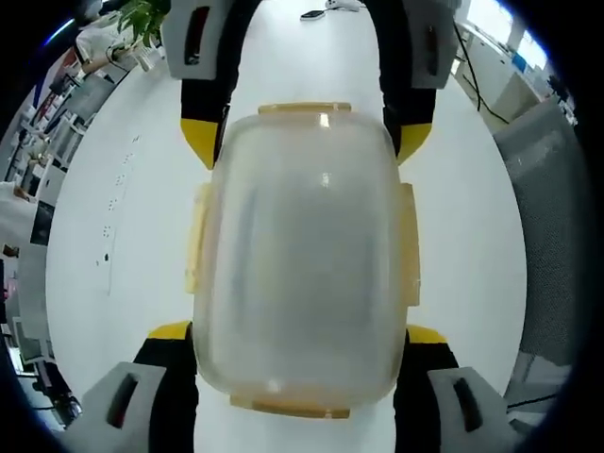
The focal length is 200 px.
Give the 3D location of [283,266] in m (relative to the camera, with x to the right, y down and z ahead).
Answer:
(-0.008, 0.017, 0.097)

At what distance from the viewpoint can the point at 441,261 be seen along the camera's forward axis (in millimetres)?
150

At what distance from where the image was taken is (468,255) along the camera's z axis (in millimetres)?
147

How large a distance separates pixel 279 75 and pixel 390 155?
0.245 metres

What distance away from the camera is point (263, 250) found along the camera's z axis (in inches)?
3.94

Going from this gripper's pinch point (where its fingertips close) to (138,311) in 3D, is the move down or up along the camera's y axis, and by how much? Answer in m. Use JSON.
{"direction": "down", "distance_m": 0.046}

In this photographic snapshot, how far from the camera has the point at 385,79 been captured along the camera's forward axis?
0.241 ft

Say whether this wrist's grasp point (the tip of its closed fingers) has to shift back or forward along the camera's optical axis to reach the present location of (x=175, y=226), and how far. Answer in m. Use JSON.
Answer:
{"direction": "forward", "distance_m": 0.064}

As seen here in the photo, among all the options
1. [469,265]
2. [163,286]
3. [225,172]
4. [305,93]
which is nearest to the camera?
[225,172]

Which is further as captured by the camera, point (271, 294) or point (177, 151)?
point (177, 151)

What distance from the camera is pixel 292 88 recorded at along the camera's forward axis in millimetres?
221

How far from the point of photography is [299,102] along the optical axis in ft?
0.693

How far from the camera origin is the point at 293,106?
110mm

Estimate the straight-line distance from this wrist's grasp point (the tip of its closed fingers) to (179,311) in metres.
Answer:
0.130

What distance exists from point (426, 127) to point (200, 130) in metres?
0.118

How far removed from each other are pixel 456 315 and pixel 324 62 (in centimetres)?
38.6

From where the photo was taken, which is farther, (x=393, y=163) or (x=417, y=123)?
(x=393, y=163)

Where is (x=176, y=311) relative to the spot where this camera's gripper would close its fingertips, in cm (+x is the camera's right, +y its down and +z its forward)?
(-12.6, 3.1, 4.1)

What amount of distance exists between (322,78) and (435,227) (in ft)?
0.802

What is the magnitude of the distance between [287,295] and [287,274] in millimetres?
11

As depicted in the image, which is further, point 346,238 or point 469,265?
point 469,265

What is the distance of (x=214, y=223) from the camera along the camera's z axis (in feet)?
0.337

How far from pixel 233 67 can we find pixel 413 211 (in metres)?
0.113

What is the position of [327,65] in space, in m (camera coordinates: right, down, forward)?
(0.043, -0.265, 0.232)

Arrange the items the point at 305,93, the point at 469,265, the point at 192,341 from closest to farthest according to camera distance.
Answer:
the point at 192,341, the point at 469,265, the point at 305,93

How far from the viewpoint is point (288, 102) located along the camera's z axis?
214 millimetres

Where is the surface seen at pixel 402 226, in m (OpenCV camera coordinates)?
(0.054, -0.004, 0.095)
